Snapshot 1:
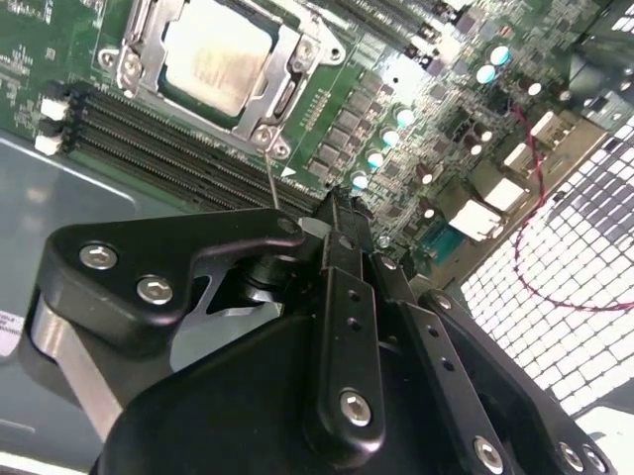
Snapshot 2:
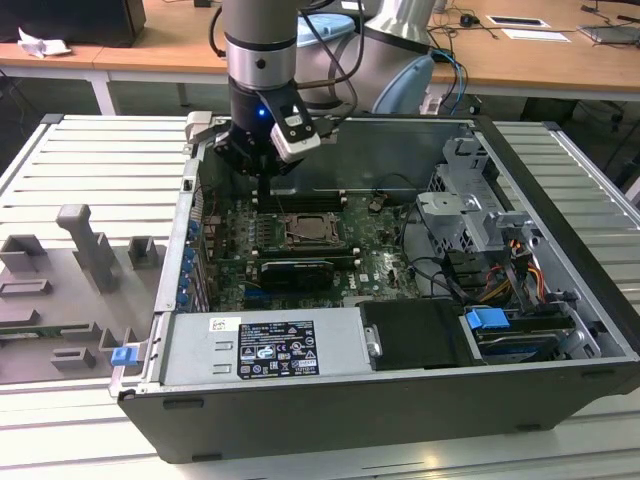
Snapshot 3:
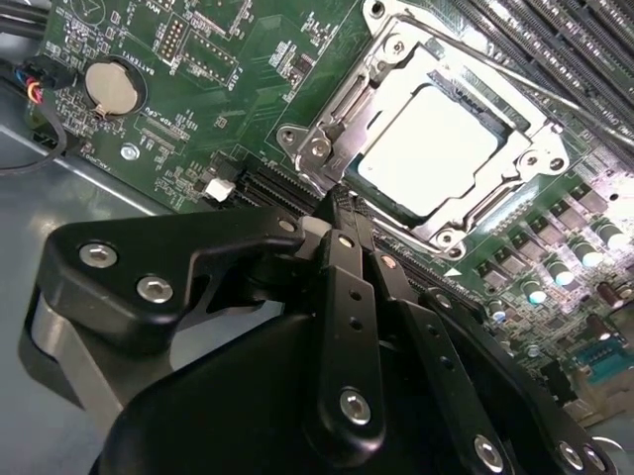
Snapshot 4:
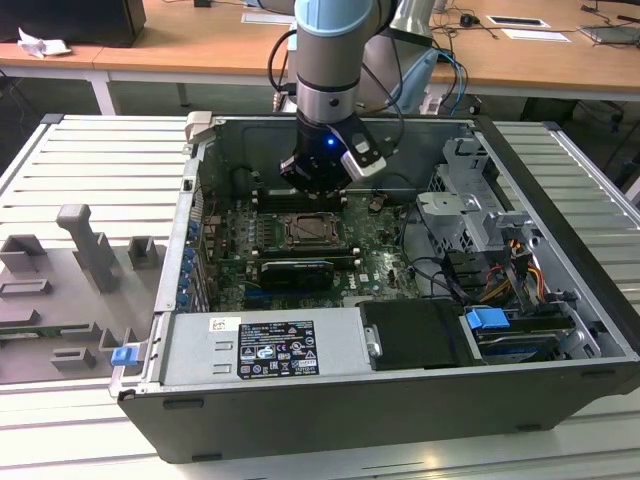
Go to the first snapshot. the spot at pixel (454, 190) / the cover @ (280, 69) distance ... 11 cm
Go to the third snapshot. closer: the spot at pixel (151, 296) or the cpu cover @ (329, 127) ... The spot at pixel (151, 296)
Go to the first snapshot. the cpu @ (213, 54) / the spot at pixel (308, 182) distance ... 8 cm
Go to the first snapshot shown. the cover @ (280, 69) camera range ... 18 cm
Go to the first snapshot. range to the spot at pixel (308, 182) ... 22 cm
